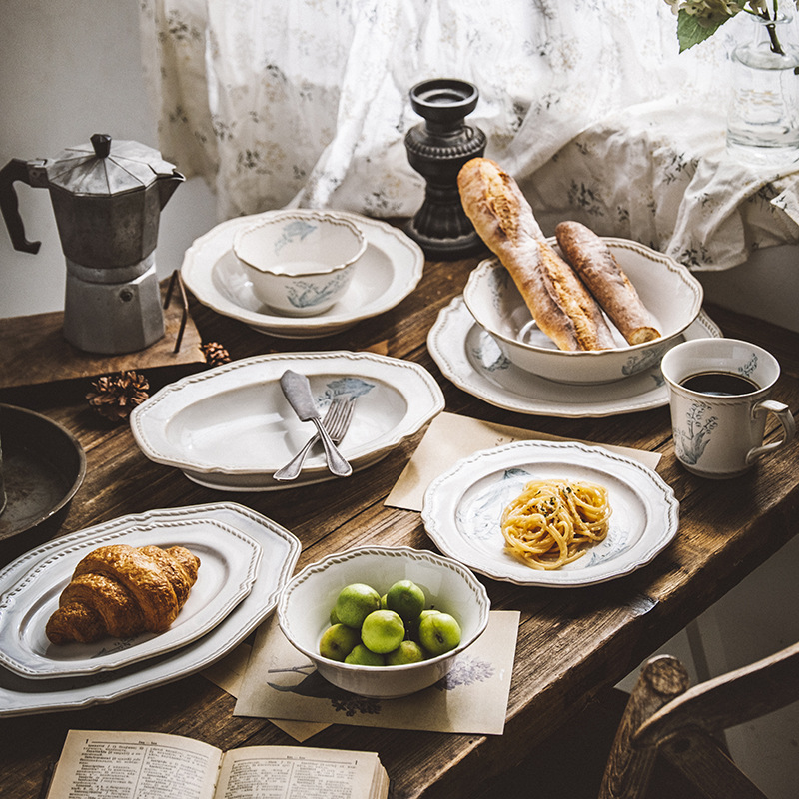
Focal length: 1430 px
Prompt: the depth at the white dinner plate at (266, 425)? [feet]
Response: about 4.4 feet

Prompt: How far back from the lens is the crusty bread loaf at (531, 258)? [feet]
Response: about 4.6 feet

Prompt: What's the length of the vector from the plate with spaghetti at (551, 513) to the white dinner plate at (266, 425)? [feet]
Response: about 1.0 feet

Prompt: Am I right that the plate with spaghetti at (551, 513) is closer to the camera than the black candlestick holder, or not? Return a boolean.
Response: true

